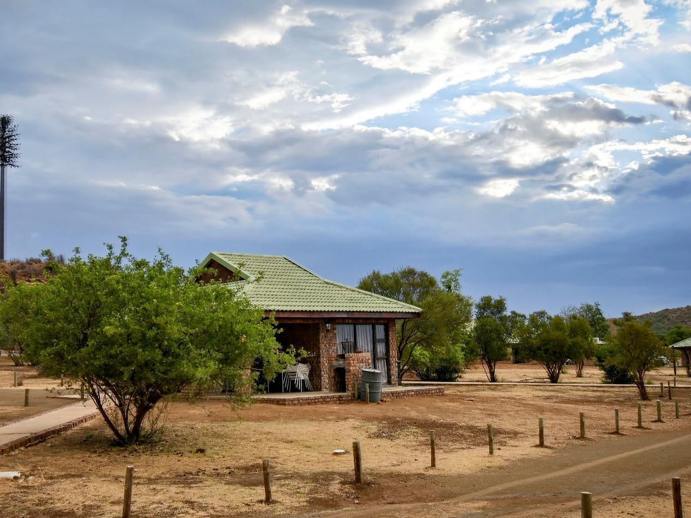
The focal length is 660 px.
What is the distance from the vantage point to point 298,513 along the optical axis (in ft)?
33.1

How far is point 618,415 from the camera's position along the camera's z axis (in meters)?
23.4

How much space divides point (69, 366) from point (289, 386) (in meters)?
12.4

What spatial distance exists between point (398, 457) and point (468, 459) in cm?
166

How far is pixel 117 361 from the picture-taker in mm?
13494

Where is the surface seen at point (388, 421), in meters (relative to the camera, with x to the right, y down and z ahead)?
(1.31, 4.96, 19.91)

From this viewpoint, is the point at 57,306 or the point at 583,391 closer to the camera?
the point at 57,306

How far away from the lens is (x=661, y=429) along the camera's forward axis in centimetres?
2140

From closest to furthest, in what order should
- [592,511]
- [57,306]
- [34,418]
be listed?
[592,511] < [57,306] < [34,418]

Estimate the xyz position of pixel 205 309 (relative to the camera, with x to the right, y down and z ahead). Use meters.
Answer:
(-3.13, 1.15, 14.65)

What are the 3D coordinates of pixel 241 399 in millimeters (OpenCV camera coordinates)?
(-2369, 3220, 14944)

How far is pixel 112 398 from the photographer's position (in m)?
14.7

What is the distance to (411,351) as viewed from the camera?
1475 inches

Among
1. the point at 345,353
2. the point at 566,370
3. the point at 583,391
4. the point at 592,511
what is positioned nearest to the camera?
the point at 592,511

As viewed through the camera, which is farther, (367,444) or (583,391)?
(583,391)

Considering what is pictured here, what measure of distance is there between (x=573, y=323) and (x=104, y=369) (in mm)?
42231

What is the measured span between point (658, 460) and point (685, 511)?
5049mm

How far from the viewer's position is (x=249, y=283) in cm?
2511

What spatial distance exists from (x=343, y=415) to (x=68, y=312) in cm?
962

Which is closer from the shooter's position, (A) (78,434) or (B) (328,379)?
(A) (78,434)

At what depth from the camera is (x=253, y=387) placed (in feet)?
53.8

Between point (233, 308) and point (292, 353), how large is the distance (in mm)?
2310

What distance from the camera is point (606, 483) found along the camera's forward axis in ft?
42.4
